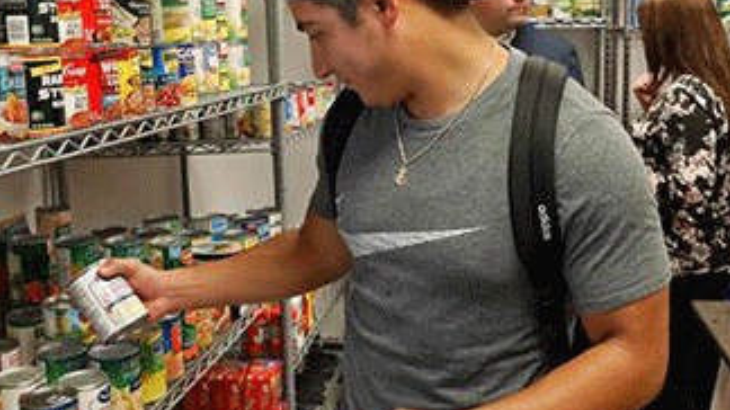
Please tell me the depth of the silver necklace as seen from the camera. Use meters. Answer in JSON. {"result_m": 1.56}
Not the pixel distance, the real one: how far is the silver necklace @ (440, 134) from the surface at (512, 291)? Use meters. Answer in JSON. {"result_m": 0.19}
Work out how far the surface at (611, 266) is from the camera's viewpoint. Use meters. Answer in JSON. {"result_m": 1.48}
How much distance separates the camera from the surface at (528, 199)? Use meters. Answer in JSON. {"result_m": 1.50}
